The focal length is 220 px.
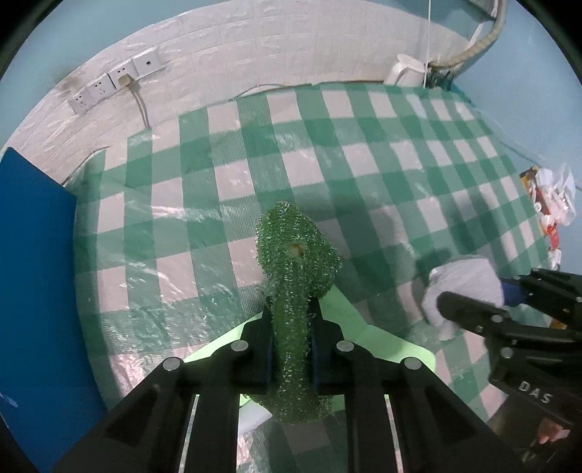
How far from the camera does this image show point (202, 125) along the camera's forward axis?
17.4 centimetres

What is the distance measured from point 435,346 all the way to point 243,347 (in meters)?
0.162

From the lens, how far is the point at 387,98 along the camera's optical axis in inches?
8.06

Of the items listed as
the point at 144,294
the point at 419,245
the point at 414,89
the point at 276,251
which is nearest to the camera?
the point at 276,251

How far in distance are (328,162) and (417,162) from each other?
4.04 inches

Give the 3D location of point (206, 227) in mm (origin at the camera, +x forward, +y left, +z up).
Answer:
(161, 63, 13)

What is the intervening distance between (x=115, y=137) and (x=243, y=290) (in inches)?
32.17

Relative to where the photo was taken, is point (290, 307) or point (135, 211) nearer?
point (290, 307)

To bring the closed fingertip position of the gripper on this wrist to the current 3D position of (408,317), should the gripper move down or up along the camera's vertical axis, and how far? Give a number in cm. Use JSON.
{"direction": "down", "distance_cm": 2.3}

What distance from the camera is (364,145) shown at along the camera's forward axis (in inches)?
7.67

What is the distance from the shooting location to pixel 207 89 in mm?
562

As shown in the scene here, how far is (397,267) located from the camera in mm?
167

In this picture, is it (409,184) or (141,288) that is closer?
(141,288)

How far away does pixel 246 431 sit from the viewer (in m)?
0.108

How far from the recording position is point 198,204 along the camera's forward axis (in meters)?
0.165

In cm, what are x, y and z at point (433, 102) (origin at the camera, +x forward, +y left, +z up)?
(21.6, -20.0, 19.9)

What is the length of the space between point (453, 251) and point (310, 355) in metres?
0.183

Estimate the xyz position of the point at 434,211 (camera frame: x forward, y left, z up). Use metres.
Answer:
(0.186, -0.144, 0.033)

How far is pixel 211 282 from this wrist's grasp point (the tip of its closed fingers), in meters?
0.060

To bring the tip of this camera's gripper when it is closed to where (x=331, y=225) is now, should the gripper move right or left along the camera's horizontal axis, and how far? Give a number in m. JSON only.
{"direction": "right", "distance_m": 0.033}

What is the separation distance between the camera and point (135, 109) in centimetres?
49.4

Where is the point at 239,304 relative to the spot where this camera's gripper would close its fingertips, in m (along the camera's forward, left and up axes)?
(0.019, 0.034, -0.006)

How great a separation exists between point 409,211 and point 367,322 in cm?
10.7

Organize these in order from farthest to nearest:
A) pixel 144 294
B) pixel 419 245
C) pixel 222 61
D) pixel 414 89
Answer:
pixel 222 61 → pixel 414 89 → pixel 419 245 → pixel 144 294

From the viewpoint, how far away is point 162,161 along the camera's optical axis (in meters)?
0.168

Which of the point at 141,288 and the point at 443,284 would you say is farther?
the point at 141,288

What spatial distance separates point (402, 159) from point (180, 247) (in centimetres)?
22.1
